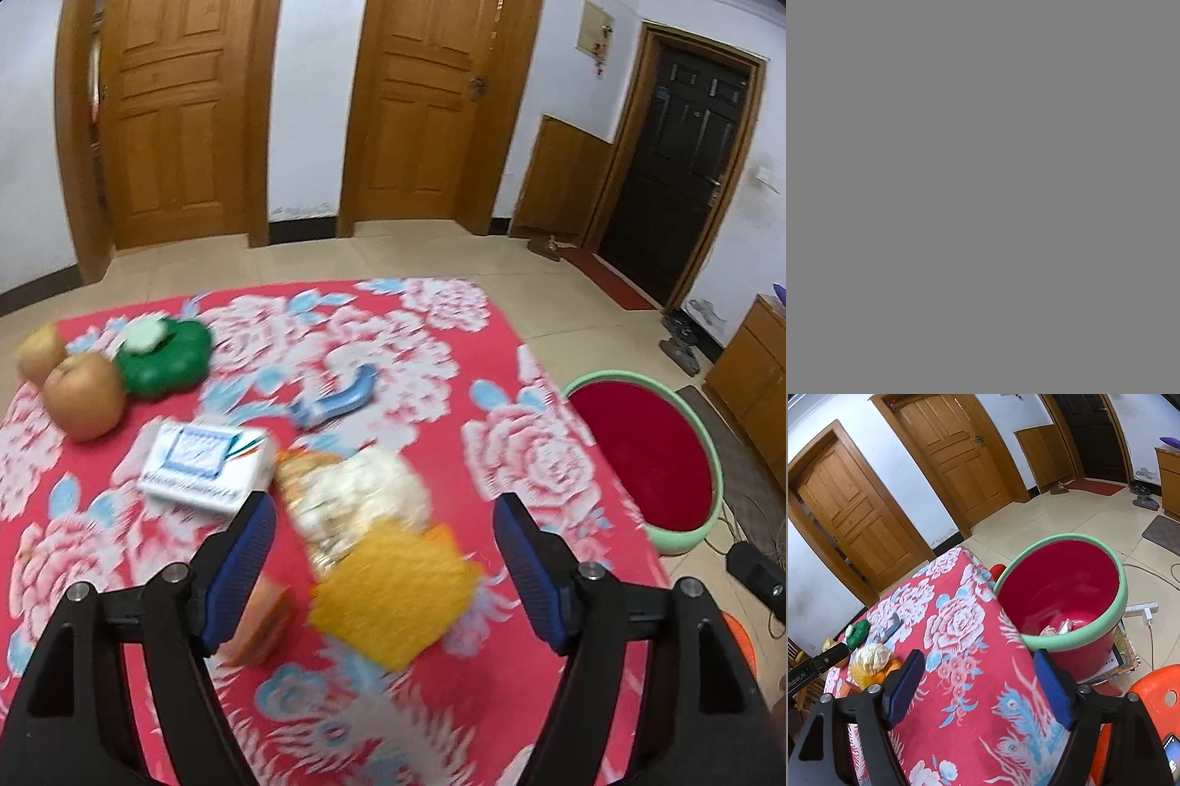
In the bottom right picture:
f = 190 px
> Could you estimate how far the red bin seen at [1119, 601] is from the camera, in centimetres?
19.3 centimeters
> From where the camera stands, is pixel [864, 562] or pixel [979, 629] closer?
Pixel [979, 629]
> At what distance from the camera does pixel [868, 600] appear, in centimetres?
178.7 centimeters
> How much farther from the camera is pixel [1089, 502] than pixel [921, 755], in centimetres?
133.4 centimeters
> which one is more distant pixel [1035, 703] or pixel [1105, 538]
Pixel [1105, 538]
> From the red bin seen at [1119, 601], how far is pixel [1105, 538], in centimetres?
113.1 centimeters
